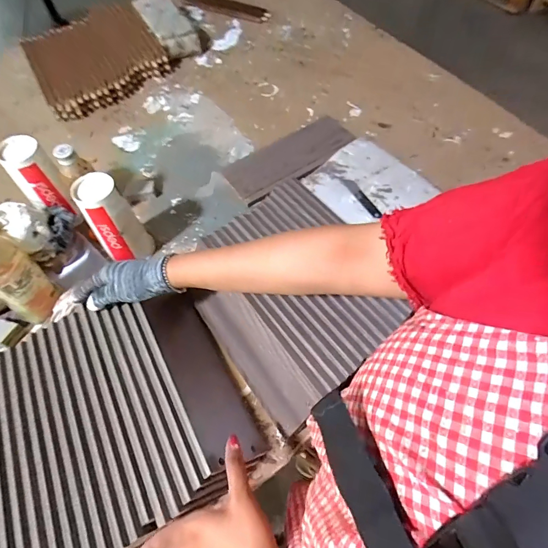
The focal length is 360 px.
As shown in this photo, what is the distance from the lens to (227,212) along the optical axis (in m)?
0.73

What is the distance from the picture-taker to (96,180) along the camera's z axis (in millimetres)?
551

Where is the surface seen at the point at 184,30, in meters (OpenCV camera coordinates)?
(-0.243, -0.663, 0.973)

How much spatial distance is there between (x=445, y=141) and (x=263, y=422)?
725 mm

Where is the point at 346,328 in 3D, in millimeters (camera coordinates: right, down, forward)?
(95, 72, 470)

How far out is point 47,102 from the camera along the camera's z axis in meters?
0.82

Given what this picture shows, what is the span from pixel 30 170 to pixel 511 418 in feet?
2.37

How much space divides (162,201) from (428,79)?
0.74m

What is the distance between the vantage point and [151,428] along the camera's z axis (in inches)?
16.79

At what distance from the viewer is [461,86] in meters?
0.89

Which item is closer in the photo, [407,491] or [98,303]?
[407,491]

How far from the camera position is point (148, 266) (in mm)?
468

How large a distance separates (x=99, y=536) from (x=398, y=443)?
0.35 meters

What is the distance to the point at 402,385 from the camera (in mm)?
212

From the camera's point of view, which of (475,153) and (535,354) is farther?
(475,153)

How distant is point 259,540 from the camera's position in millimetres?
341

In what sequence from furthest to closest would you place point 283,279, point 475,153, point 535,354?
point 475,153
point 283,279
point 535,354

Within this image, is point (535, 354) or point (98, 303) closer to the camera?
point (535, 354)

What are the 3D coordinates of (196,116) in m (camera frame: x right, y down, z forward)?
(-0.187, -0.382, 0.866)

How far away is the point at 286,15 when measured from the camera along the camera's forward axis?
1115 millimetres

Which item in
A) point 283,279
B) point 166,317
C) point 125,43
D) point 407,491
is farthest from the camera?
point 125,43

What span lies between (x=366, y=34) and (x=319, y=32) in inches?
5.27

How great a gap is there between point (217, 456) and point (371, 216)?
16.27 inches
